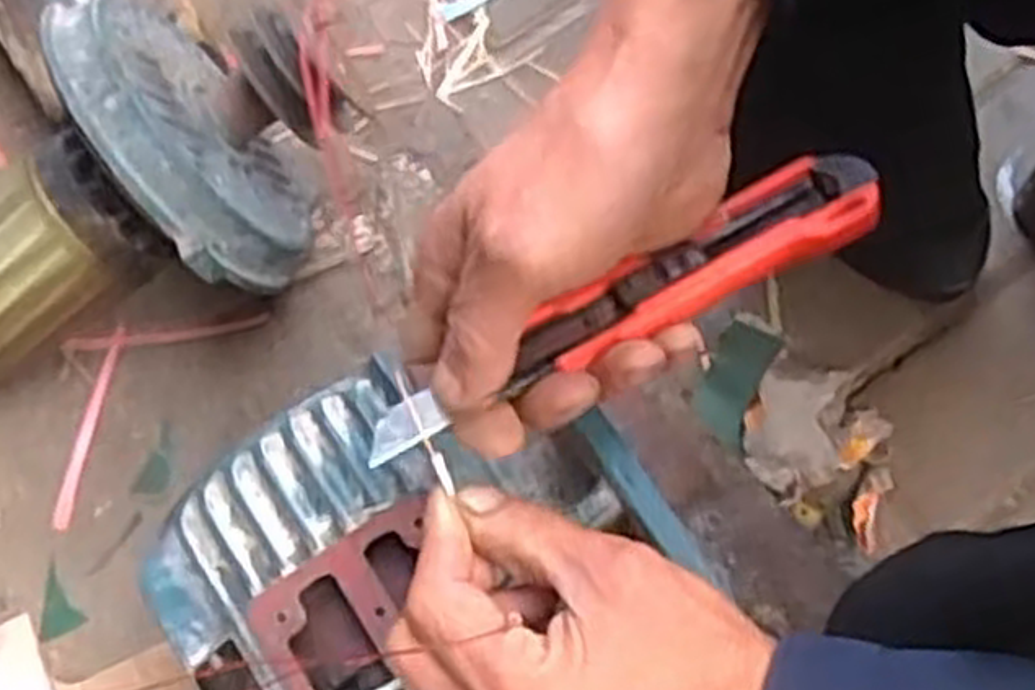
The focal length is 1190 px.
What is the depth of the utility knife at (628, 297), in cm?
40.0
